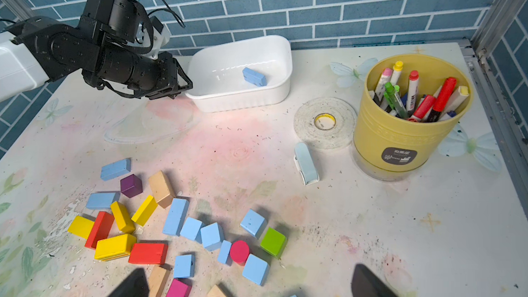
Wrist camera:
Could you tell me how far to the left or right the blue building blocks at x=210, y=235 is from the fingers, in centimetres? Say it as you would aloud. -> Left by six centimetres
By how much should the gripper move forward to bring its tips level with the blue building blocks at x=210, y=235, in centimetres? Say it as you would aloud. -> Twenty-two centimetres
